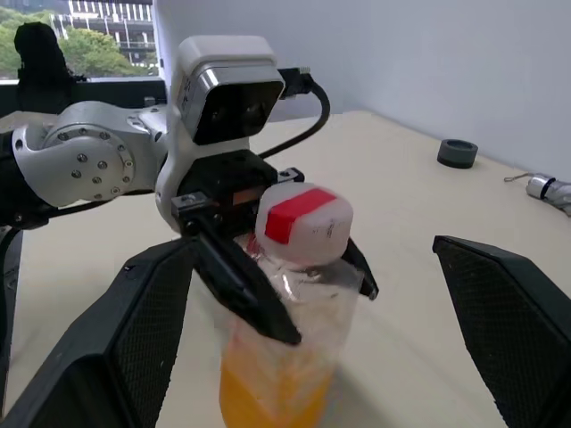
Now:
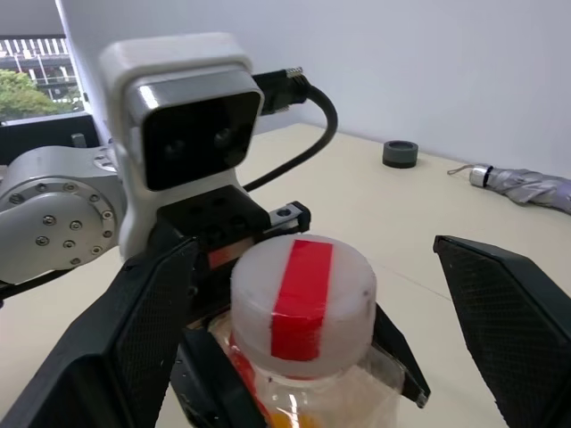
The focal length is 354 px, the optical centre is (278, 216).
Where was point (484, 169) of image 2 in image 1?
[544, 180]
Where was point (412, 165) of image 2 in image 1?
[468, 166]
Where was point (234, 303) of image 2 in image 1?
moved
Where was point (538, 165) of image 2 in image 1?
out of view
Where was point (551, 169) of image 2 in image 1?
out of view
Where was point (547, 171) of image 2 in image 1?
out of view
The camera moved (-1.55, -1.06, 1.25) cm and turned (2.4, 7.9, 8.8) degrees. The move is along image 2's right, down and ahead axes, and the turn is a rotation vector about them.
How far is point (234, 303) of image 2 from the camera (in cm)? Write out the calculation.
Same point in image 1: it moved, so can't triangulate
Depth by eye ≈ 9.7 cm
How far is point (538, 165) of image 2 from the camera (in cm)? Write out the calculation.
Same point in image 1: out of view, so can't triangulate
Depth by eye ≈ 54.8 cm
